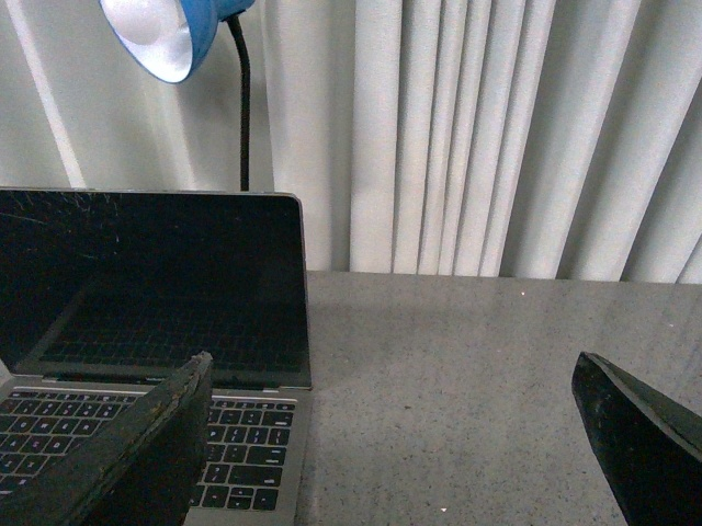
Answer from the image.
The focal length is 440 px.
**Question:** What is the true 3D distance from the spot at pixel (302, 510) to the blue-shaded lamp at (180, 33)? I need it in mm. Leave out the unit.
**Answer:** 392

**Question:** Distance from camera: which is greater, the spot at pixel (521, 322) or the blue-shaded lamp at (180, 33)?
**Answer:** spot at pixel (521, 322)

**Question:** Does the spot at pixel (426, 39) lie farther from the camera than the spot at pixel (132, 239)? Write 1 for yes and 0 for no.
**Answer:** 1

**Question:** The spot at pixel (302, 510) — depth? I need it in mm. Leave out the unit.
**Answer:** 331

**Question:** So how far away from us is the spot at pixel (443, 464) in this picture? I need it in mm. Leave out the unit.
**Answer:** 368

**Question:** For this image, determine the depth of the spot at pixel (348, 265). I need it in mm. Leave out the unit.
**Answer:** 664

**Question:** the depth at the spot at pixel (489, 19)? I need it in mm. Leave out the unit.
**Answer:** 445

